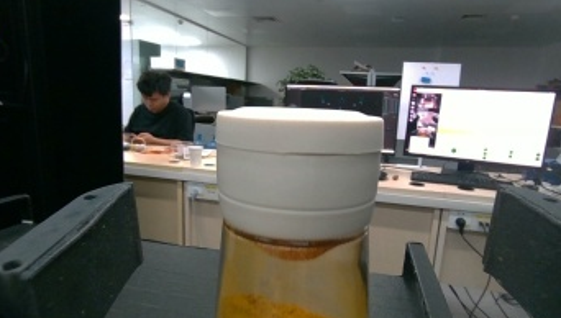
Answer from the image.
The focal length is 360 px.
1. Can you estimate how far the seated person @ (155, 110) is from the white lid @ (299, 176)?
Looks like 7.4 ft.
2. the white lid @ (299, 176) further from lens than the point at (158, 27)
Nope.
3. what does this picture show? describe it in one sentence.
a clear container with a white lid and something orange-yellow inside stands close to the camera, with an office behind it where a person sits at a desk near some computer monitors.
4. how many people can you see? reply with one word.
one
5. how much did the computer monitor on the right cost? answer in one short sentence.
i can't tell its price from the photo.
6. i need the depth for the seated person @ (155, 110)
Roughly 7.2 ft.
